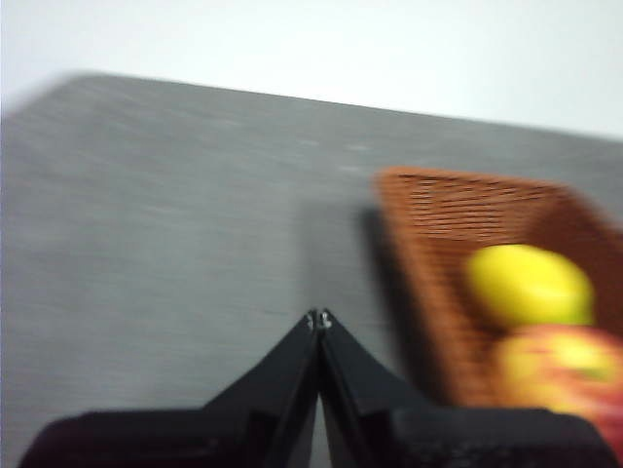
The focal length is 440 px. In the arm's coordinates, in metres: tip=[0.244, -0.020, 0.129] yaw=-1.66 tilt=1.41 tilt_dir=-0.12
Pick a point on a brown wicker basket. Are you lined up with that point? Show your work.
Brown wicker basket: at (444, 214)
Spot straight below the gripper: below the picture
Error right in the picture ≈ 0.128 m
Error up in the picture ≈ 0.263 m
Picture right, in the arm's axes = (cos(yaw), sin(yaw)) = (cos(-1.66), sin(-1.66)) = (-0.089, -0.996)
Picture up, in the arm's axes = (-sin(yaw), cos(yaw)) = (0.996, -0.089)
Move = error right * picture right + error up * picture up = 0.128 * (-0.089, -0.996) + 0.263 * (0.996, -0.089) = (0.251, -0.151) m
Target = tip + move = (0.244, -0.020) + (0.251, -0.151) = (0.495, -0.171) m
Distance to move = sqrt(0.251^2 + (-0.151)^2) = 0.293 m
Lined up (within 0.02 m)? 0.293 >= 0.02, so no
